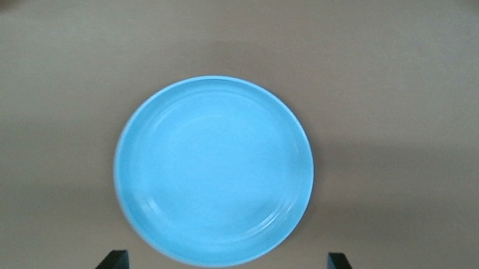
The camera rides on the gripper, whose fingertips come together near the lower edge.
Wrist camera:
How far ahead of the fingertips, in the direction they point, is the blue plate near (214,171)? 19.4 centimetres
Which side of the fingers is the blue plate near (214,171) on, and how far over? Left by 2.9 centimetres
